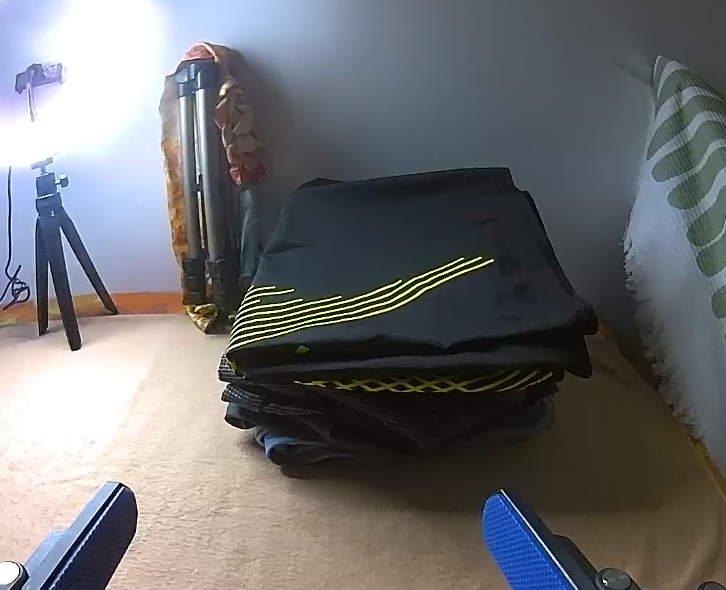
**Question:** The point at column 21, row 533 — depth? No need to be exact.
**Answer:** 19 centimetres.

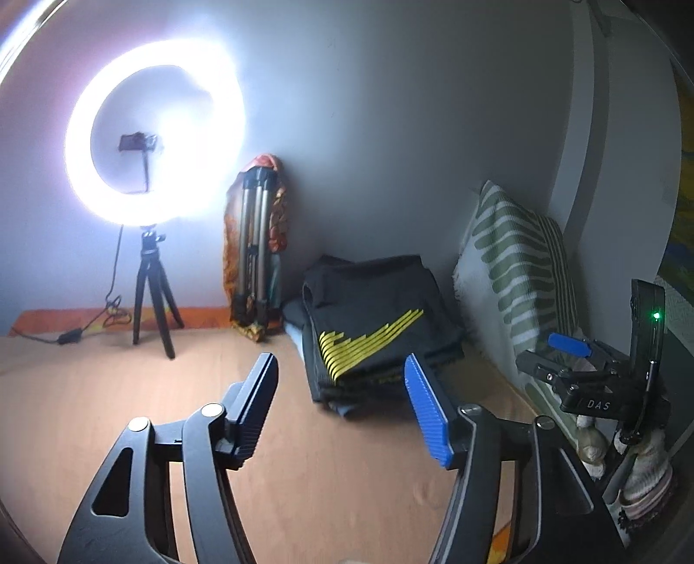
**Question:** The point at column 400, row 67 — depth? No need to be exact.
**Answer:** 41 centimetres.

